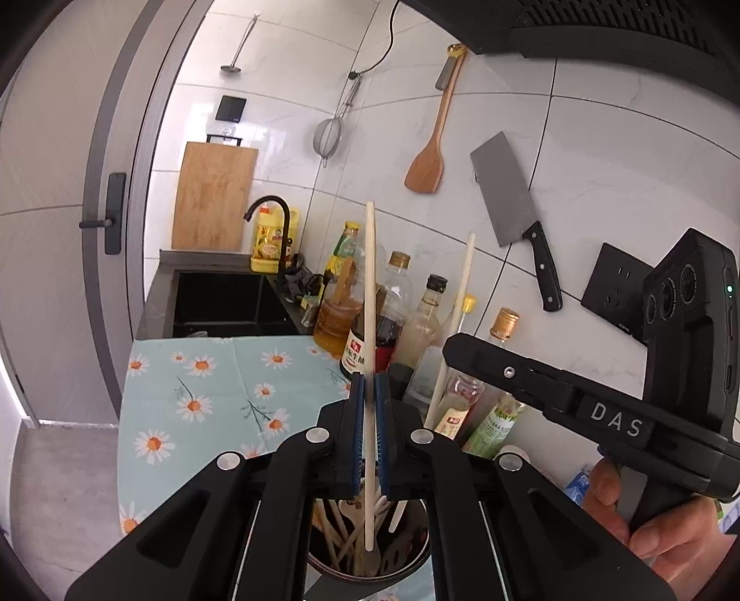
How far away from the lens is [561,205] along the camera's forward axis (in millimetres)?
314

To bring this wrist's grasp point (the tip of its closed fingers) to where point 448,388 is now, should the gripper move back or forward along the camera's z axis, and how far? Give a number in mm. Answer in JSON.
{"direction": "forward", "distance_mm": 226}

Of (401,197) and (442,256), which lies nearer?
(442,256)

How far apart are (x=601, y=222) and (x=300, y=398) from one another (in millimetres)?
533

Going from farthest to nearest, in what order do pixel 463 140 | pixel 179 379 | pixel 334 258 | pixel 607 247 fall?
pixel 334 258 > pixel 463 140 > pixel 179 379 > pixel 607 247

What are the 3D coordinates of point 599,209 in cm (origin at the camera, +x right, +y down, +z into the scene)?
(29.7, -13.1, 26.9)

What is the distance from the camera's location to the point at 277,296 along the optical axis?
2.651ft

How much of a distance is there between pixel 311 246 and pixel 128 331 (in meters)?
0.805

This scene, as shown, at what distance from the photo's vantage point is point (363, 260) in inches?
22.71

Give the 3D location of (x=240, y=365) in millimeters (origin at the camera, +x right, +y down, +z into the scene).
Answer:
(-246, 105, 487)

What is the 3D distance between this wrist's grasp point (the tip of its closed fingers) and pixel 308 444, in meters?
0.060

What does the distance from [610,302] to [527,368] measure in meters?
0.278

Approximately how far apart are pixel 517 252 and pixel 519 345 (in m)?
0.137

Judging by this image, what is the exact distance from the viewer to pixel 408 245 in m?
0.572

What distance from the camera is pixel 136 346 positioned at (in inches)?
16.25

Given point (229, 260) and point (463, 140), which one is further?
point (229, 260)

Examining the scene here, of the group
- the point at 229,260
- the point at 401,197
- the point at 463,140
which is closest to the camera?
the point at 463,140

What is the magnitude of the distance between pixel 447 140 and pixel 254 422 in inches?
23.65

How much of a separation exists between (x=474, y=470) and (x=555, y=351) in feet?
1.127

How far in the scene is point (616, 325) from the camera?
0.256m

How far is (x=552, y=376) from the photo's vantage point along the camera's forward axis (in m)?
0.091

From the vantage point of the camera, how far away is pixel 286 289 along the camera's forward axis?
86.9 cm

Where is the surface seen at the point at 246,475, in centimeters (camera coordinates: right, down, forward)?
(-3.5, 4.6, 6.4)

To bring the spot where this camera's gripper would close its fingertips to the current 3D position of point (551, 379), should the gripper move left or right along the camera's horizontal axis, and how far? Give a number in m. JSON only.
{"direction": "right", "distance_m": 0.067}

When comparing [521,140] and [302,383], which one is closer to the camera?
[521,140]

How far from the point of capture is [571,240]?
0.309m

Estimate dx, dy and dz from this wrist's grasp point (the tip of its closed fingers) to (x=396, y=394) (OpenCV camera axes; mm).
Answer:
(44, 120, 375)
